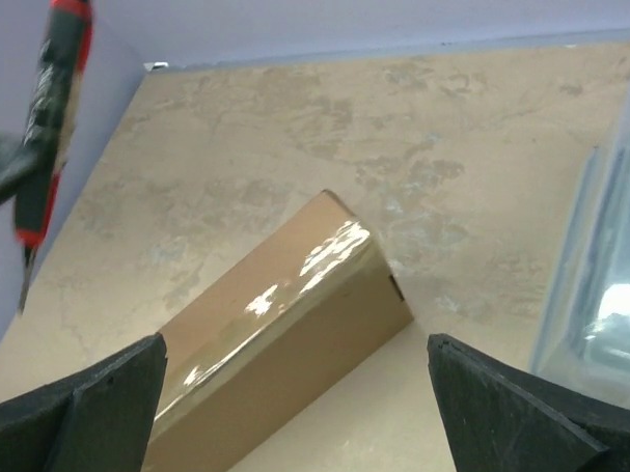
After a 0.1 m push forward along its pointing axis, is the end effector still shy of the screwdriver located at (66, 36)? yes
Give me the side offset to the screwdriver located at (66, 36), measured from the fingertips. left 11 cm
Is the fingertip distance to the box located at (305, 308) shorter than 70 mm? no
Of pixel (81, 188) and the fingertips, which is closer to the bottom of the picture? the fingertips
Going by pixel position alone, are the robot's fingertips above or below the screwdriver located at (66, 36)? below
